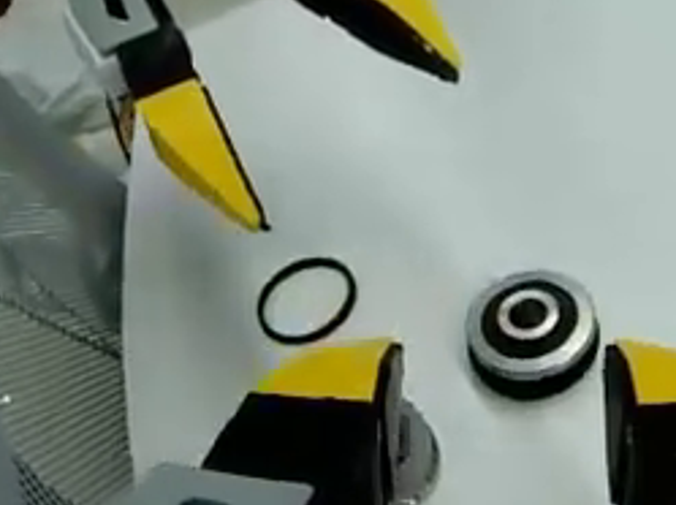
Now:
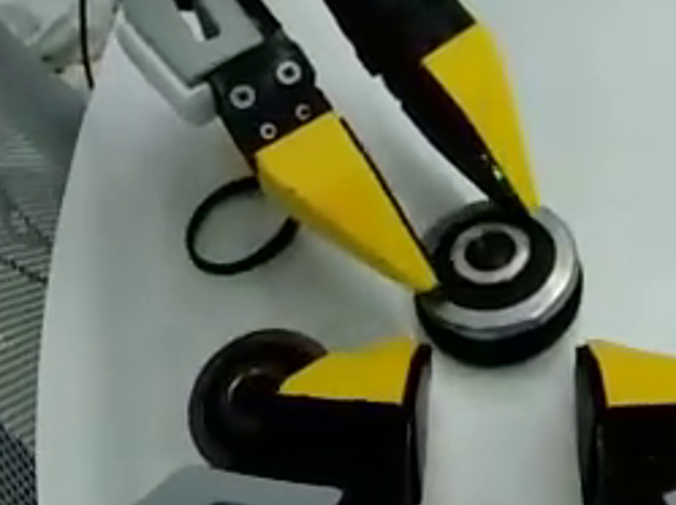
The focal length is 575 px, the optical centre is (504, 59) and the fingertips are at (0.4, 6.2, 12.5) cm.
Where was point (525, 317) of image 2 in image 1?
[555, 363]
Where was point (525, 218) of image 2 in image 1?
[553, 286]
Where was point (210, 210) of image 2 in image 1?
[278, 284]
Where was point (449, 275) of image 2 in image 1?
[494, 332]
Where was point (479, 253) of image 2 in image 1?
[518, 315]
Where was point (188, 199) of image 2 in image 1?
[247, 269]
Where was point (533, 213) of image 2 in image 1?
[560, 283]
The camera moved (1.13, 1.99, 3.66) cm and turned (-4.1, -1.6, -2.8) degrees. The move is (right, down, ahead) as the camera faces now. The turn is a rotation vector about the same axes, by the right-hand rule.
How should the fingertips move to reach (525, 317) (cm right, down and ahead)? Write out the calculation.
Match in image 1: (555, 363)
Lens distortion: too large to triangulate
Depth by eye ≈ 12.0 cm
Right of the camera ≈ 0.5 cm
Down from the camera ≈ 5.8 cm
Offset = (right, down, depth) - fingertips = (0.5, 5.8, 12.0) - (0.4, 6.2, 12.5) = (0.1, -0.4, -0.5) cm
Is that point where the fingertips would close? yes
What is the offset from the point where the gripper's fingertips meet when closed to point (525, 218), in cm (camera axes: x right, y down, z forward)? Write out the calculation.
Match in image 1: (553, 286)
Lens distortion: small
With the camera's turn undone = (553, 286) rotated by (4.1, 1.6, 2.8) degrees = (558, 243)
Parallax in x = 558 - 525 = 33 px
Pixels from centre = 558 - 504 = 54 px
Depth = (focal length * move right - pixels from centre * move ahead) / parallax = (575 * 1.13 - 54 * 3.66) / 33 = (649.75 - 197.64) / 33 = 452.11 / 33 = 13.7 cm
Right of the camera = (x - centre x) * depth / focal length = (525 - 504) * 13.7 / 575 = 0.5 cm
Down from the camera = (y - centre y) * depth / focal length = (218 - 59) * 13.7 / 575 = 3.8 cm
Offset = (right, down, depth) - fingertips = (0.5, 3.8, 13.7) - (0.4, 6.2, 12.5) = (0.1, -2.4, 1.2) cm
Is that point where the fingertips would close? no
